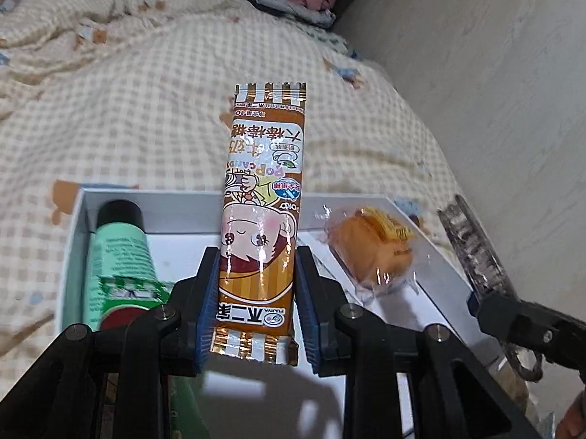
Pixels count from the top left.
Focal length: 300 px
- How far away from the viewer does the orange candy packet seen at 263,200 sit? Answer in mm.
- 122 millimetres.
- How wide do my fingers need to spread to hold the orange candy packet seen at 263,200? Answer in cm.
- 3.1 centimetres.
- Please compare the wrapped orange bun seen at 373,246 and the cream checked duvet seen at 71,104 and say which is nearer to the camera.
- The wrapped orange bun.
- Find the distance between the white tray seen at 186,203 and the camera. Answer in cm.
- 19.6 centimetres.
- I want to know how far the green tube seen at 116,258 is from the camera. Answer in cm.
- 14.1 centimetres.
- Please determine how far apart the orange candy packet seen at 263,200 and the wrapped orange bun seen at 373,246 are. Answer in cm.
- 12.7 centimetres.
